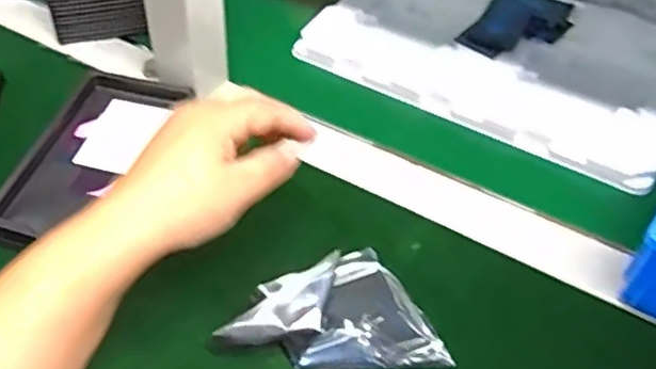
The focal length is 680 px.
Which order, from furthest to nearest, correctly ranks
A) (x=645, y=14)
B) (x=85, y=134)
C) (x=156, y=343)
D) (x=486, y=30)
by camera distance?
(x=645, y=14) > (x=486, y=30) > (x=85, y=134) > (x=156, y=343)

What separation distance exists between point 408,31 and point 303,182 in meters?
0.23

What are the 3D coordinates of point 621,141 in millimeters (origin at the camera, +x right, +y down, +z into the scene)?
(200, -28, 513)

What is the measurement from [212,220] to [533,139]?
27.2 cm

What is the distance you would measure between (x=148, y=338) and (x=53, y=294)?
87 millimetres

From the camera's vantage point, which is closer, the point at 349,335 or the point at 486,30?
the point at 349,335

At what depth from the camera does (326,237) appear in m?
0.43

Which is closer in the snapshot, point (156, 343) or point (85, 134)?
point (156, 343)

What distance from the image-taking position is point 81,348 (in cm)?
31.7

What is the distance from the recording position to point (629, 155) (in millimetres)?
504

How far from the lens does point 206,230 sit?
337 millimetres

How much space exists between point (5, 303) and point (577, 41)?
47.9 centimetres

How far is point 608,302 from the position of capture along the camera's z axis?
16.96 inches

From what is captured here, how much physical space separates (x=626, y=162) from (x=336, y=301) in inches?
9.09

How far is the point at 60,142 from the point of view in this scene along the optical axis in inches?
18.49

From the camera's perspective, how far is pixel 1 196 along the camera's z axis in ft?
1.40

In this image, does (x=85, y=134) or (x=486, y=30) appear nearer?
(x=85, y=134)

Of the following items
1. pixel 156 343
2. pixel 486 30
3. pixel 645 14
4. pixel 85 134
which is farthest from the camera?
pixel 645 14

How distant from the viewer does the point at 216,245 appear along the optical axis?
0.41 meters

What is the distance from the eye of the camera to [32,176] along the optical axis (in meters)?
0.45

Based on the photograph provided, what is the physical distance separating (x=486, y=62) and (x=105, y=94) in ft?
0.98

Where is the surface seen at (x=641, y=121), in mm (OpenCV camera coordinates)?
(220, -44, 531)

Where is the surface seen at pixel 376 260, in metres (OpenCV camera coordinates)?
(0.028, 0.048, 0.429)
